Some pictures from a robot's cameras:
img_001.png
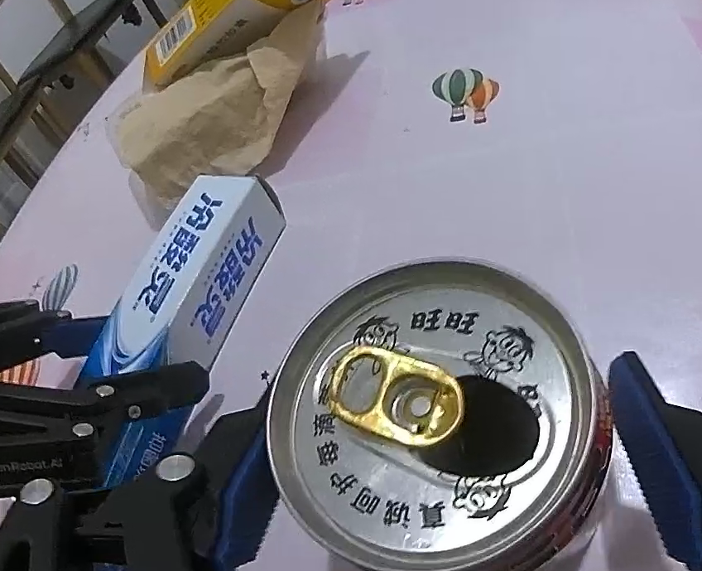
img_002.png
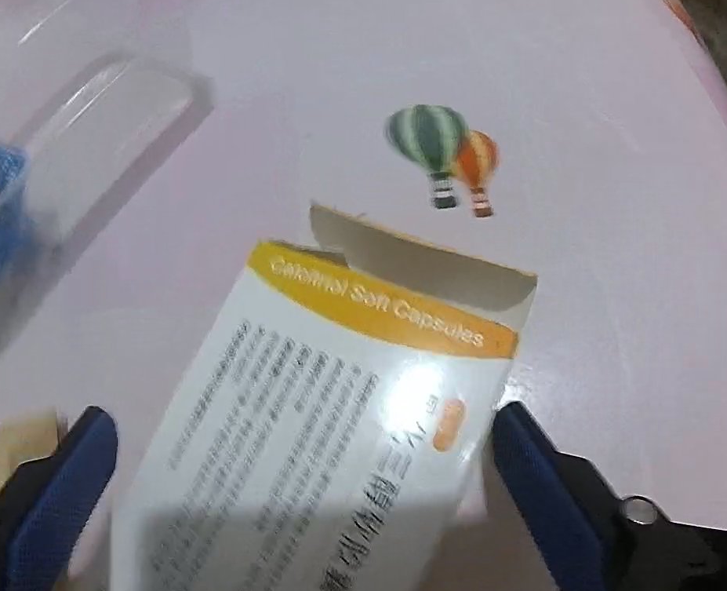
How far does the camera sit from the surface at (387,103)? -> 16.8 centimeters
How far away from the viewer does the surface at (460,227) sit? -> 14.3 centimeters
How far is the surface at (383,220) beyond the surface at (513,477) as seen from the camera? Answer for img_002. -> 4.6 centimeters
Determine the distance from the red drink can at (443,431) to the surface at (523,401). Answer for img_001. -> 1.4 centimeters
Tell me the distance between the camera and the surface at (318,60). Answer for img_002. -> 18.2 centimeters
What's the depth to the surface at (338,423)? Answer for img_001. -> 8.8 centimeters
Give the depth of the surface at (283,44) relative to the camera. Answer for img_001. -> 27.2 centimeters
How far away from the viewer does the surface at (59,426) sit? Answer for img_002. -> 12.3 centimeters
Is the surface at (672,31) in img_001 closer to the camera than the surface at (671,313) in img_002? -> no
